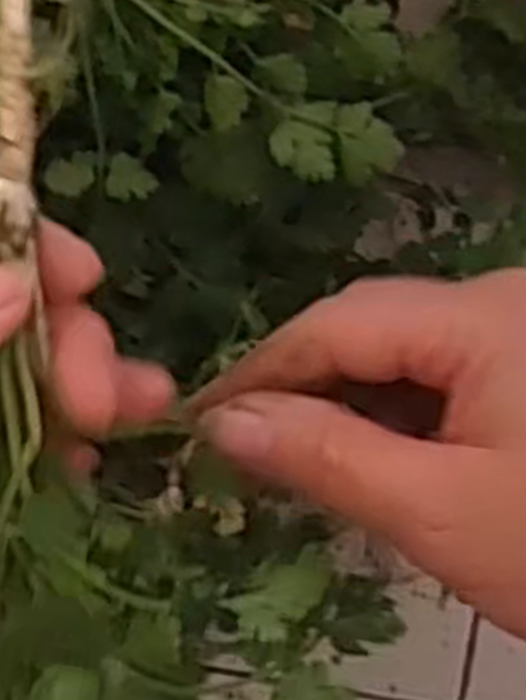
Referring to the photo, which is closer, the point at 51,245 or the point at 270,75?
the point at 51,245

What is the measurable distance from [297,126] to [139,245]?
7.0 centimetres

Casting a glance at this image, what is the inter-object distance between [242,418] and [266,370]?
0.014m

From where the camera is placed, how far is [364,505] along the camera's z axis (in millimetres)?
251

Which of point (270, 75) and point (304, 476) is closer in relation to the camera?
point (304, 476)

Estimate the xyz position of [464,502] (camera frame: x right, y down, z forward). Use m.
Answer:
(0.039, 0.030, 0.239)

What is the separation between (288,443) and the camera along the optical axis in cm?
26.1

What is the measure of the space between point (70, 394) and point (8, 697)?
86 millimetres

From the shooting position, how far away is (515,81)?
18.33 inches

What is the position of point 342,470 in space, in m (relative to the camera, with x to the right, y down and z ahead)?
(0.016, 0.025, 0.254)

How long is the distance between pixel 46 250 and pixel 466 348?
0.289 feet

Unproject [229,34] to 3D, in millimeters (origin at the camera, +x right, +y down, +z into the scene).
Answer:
(-10, -93, 350)

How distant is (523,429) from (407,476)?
25 millimetres

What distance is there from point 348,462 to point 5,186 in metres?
0.091

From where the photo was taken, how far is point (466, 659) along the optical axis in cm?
49.1

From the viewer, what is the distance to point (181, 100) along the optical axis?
1.173 ft

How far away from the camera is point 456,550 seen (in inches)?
9.45

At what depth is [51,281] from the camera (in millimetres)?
243

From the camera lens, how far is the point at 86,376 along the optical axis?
23.9cm

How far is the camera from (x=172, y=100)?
1.164 ft
